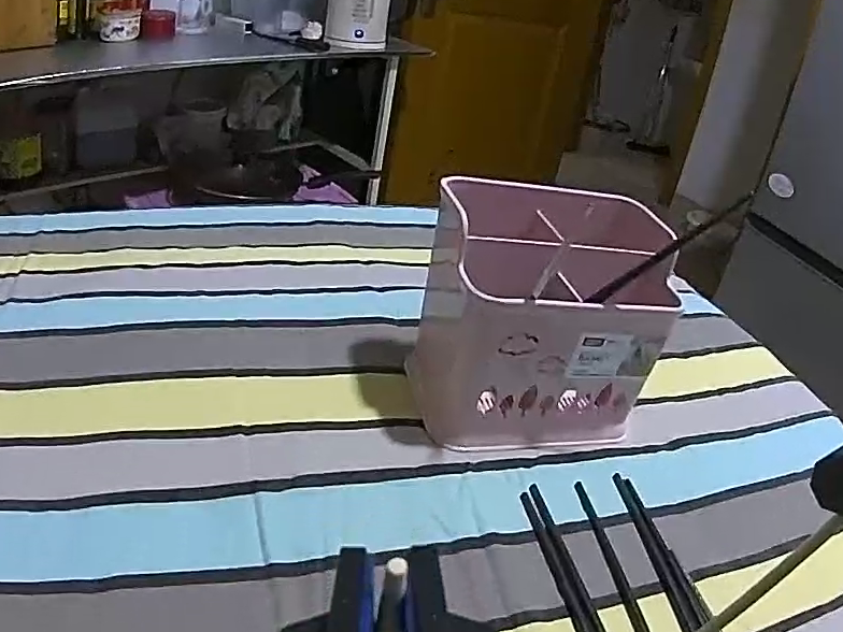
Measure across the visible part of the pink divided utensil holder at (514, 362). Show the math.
Actual size ≈ 17.3 cm
Edges: (529, 446), (562, 188)
Size in pixels = √((562 − 529)² + (446 − 188)²) = 260 px
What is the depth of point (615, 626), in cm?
32.0
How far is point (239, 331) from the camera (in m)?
0.464
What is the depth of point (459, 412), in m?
0.398
